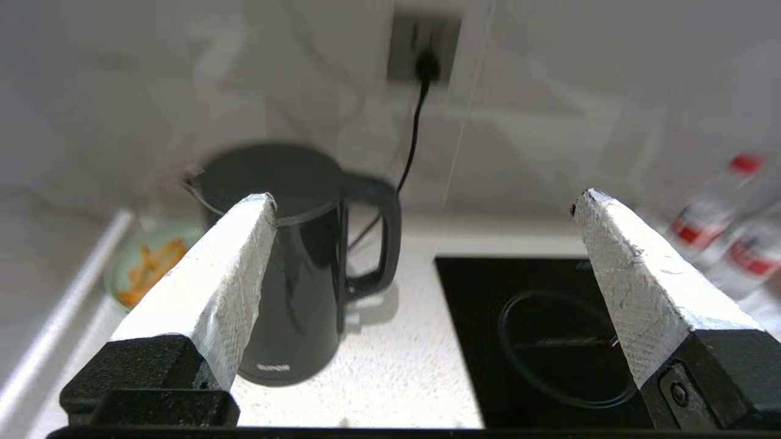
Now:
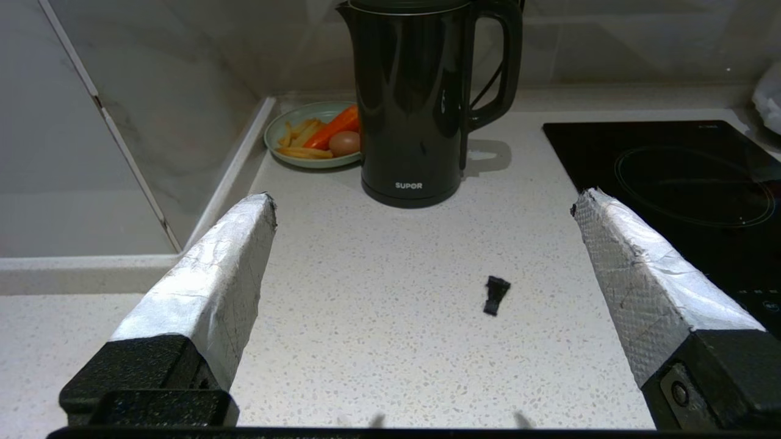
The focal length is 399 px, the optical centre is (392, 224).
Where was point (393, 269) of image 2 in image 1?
out of view
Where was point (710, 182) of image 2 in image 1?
[586, 340]
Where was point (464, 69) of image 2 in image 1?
[336, 255]
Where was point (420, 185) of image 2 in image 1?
[286, 367]
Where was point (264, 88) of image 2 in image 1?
[116, 204]
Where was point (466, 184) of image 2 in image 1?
[345, 345]
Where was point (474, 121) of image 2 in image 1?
[352, 293]
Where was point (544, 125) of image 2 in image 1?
[436, 258]
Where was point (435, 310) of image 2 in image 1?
out of view
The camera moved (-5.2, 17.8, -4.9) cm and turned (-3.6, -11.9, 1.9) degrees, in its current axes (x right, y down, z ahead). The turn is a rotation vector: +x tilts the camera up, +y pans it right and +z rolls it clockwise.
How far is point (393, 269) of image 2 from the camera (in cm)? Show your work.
In image 1: out of view, so can't triangulate
Depth ≈ 44.5 cm
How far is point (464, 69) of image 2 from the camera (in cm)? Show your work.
In image 1: (336, 255)
Lens distortion: small
Without the rotation = (336, 255) rotated by (3.6, 11.9, -1.9) degrees = (420, 230)
Shift in y = 230 - 69 = 161 px
Pixels from centre = 230 - 224 = 6 px
Depth = (focal length * move down - pixels from centre * move ahead) / shift = (399 * 17.8 - 6 * (-4.9)) / 161 = (7102.2 - (-29.4)) / 161 = 7131.6 / 161 = 44.3 cm
